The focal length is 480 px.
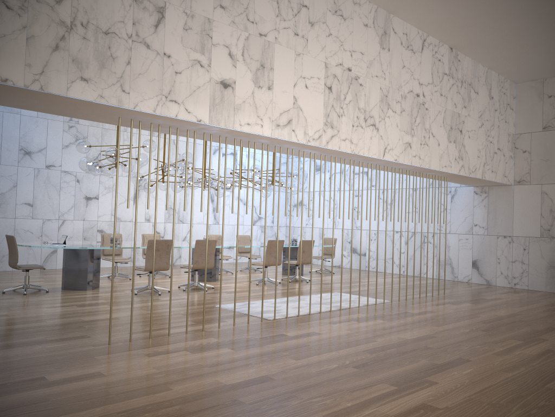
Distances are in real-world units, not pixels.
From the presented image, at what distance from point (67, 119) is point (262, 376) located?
10332 mm

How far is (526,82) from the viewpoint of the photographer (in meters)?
11.7

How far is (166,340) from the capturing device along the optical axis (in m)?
5.41

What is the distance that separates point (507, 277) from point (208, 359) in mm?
9472

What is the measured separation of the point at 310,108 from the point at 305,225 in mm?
10247

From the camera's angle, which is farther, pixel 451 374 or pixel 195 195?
pixel 195 195

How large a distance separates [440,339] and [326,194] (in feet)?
34.5

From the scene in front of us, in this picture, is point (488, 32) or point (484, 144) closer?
point (488, 32)

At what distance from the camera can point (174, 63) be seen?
5364 millimetres

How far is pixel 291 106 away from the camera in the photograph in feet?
21.7

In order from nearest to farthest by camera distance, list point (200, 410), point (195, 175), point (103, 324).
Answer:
1. point (200, 410)
2. point (103, 324)
3. point (195, 175)

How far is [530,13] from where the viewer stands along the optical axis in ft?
26.3

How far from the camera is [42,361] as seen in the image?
176 inches

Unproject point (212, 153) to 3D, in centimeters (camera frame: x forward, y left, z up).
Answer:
(1540, 208, 176)

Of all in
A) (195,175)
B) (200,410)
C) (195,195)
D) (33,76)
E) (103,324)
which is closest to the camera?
(200,410)

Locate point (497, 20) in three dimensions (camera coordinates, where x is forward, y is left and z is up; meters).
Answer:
(8.31, -3.80, 3.25)

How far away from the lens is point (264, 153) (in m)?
16.9

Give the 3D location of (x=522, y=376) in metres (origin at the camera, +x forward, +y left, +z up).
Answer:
(4.56, -2.32, -1.59)

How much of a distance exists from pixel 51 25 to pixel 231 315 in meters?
4.35

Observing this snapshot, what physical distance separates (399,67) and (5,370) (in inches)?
285

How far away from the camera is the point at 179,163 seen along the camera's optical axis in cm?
1081

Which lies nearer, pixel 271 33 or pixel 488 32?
pixel 271 33

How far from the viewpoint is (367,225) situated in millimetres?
14933
